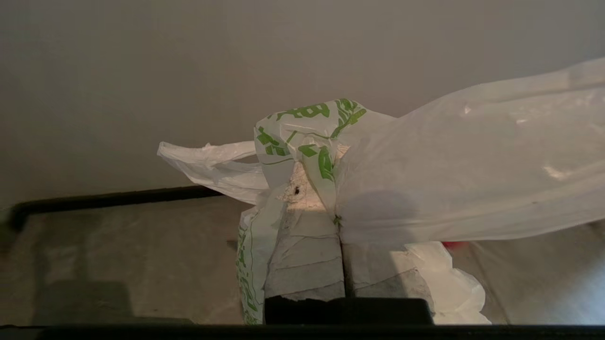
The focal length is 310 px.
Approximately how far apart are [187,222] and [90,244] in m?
0.250

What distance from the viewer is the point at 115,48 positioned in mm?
560

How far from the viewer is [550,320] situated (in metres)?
0.687

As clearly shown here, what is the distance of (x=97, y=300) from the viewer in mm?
713

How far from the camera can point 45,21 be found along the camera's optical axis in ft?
1.671

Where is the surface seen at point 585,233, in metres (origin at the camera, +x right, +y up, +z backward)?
(0.780, -0.170, -0.837)

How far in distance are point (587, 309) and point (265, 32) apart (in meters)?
0.948

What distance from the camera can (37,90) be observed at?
1.962ft

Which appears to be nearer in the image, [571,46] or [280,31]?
[280,31]

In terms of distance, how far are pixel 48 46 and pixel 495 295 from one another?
1.064m

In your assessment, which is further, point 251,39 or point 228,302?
point 228,302

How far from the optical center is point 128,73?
60.0 cm

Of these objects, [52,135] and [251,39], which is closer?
[251,39]

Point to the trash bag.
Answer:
(454, 170)

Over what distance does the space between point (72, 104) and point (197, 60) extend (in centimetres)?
28.6

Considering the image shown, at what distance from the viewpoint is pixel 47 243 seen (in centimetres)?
80.6

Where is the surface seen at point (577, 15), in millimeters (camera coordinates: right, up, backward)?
(553, 315, -610)

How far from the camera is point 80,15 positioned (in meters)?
0.510
